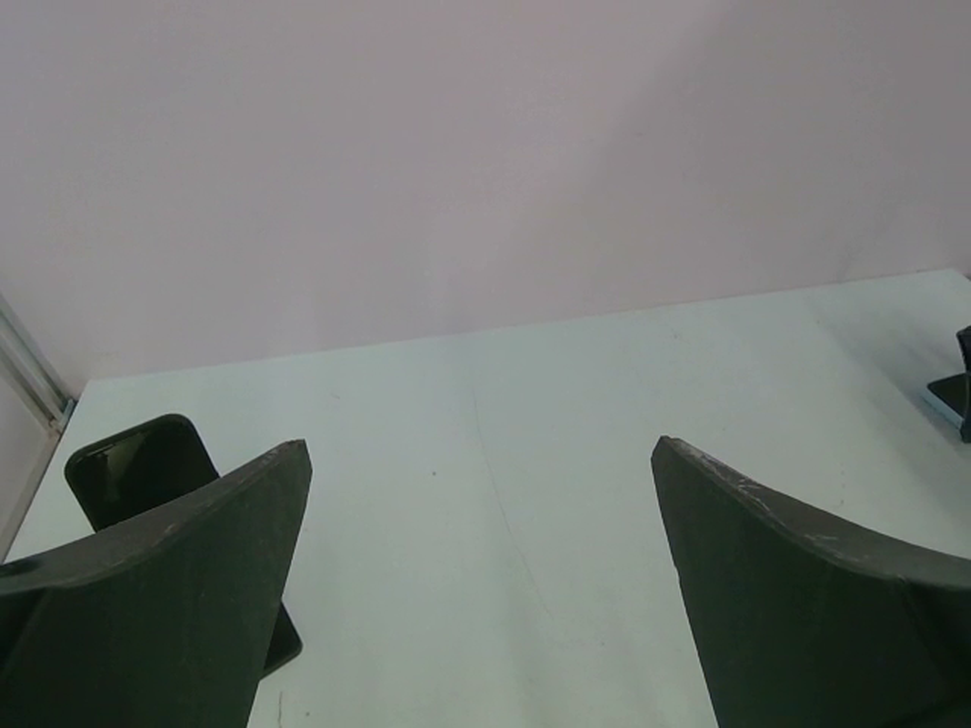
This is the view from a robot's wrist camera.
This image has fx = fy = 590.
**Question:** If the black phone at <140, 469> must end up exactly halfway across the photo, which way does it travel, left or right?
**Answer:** right

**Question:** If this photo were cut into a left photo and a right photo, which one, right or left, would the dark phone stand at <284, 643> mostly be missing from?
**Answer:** right

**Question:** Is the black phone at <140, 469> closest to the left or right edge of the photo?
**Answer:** left

